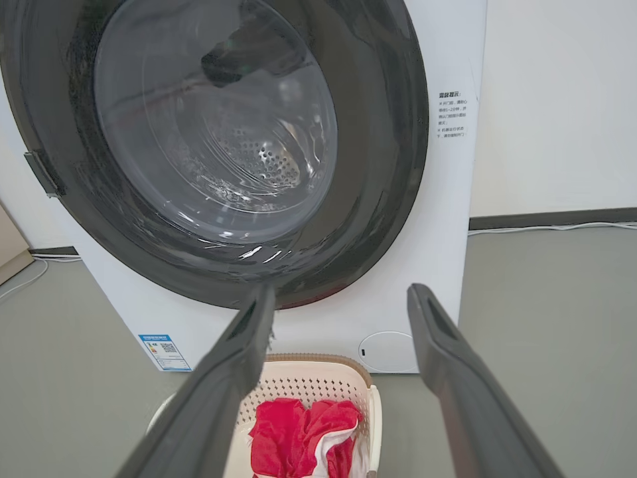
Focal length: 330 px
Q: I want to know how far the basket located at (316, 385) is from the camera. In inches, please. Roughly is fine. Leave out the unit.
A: 21
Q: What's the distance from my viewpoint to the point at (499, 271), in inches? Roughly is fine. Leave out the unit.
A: 34
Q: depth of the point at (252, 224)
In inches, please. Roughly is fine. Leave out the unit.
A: 20
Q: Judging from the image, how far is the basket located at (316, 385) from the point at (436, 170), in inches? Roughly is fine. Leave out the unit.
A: 15
